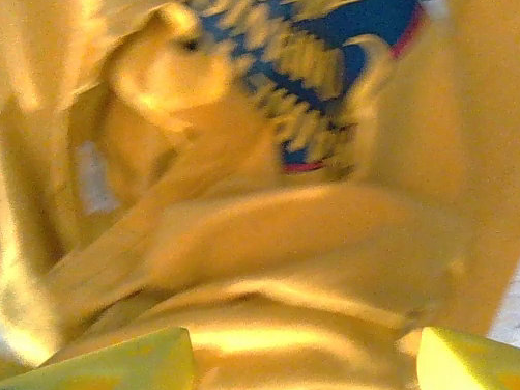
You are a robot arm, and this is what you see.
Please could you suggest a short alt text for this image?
Gripper over crumpled yellow printed fabric
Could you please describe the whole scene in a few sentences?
A crumpled yellow-orange cloth, which looks like a T-shirt, fills most of the view. Near the top it has a dark blue printed patch with blurry yellow lettering and a bit of red edging. Two yellow-green gripper fingertips show at the bottom corners, and small bits of a pale surface are visible around the cloth.
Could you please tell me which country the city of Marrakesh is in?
Marrakesh is in Morocco.
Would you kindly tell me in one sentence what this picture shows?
It shows a blurry close-up of a wrinkled yellow-orange garment with a blue printed design, seen between two yellow-green gripper fingers.
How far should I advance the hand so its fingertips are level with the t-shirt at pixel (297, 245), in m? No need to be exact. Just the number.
0.08
